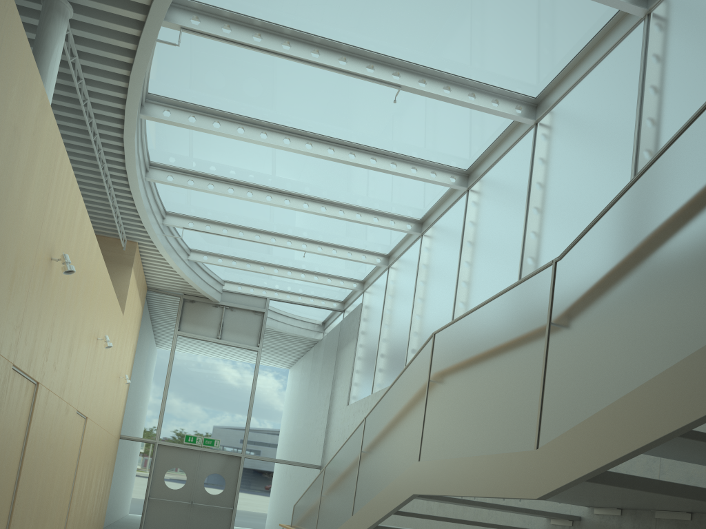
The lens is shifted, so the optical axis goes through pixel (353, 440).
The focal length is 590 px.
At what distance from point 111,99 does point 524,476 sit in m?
6.47

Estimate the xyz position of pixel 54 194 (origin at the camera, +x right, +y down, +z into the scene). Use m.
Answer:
(-2.66, -2.19, 5.23)

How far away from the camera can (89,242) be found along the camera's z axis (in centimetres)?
690

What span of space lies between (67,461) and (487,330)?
254 inches

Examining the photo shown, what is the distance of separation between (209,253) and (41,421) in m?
7.28

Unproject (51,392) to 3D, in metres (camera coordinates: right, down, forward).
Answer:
(-3.25, -0.51, 6.31)

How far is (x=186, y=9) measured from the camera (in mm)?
5736

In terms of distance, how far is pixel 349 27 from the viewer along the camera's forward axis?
5.85 metres

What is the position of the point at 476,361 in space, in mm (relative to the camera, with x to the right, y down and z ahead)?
(787, -495, 3726)

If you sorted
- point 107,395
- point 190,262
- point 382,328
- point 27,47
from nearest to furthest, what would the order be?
point 27,47 < point 107,395 < point 382,328 < point 190,262

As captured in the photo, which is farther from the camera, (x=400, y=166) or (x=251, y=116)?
(x=400, y=166)

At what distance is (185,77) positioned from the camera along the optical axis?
6790mm

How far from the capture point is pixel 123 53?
5801mm

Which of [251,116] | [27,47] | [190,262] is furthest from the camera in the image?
[190,262]

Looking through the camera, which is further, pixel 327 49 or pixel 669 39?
pixel 327 49

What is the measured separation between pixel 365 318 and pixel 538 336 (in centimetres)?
1003

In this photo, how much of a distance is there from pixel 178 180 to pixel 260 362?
571cm

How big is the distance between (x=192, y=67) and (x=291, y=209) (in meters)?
3.04

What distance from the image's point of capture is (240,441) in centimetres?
1400

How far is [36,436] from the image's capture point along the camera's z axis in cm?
603

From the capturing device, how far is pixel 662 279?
2.29m

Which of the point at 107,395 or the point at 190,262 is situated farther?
the point at 190,262

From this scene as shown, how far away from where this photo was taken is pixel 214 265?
43.0 ft
